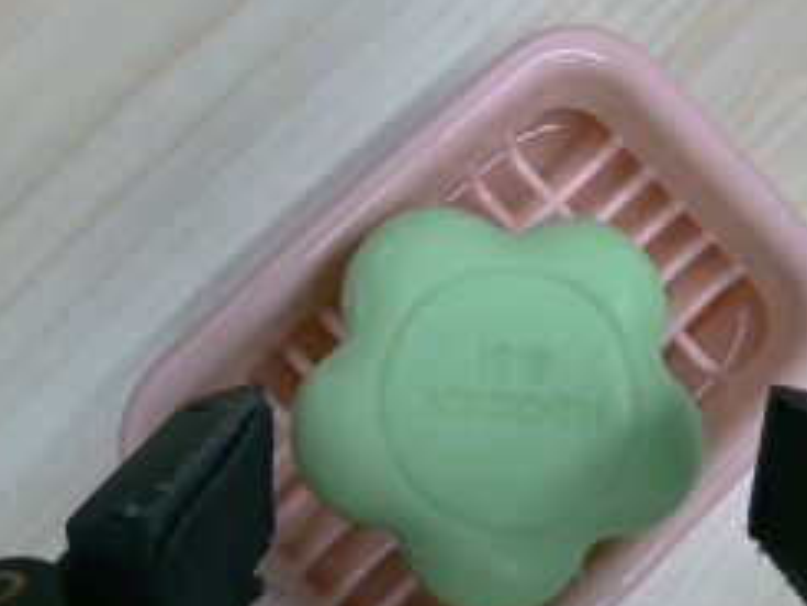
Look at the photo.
nearer the camera, the pink soap dish at pixel x=571, y=136 or the green soap at pixel x=495, y=429 - the green soap
the green soap at pixel x=495, y=429 grip opening - 60mm
